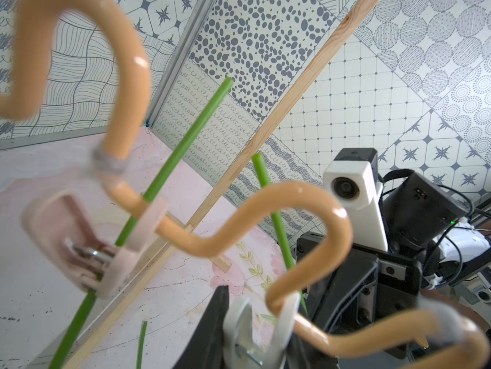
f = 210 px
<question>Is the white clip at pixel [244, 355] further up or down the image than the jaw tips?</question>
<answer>down</answer>
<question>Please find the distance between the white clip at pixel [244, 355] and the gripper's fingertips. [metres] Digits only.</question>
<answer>0.035</answer>
